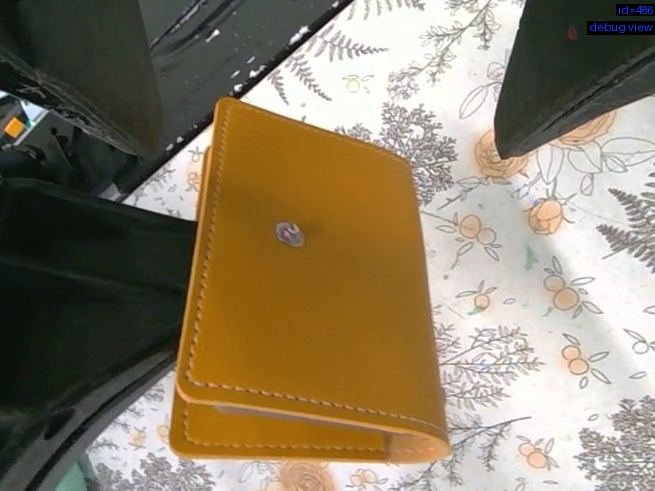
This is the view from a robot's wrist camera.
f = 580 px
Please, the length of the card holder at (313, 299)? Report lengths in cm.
9.8
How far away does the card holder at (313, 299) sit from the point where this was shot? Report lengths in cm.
14.6
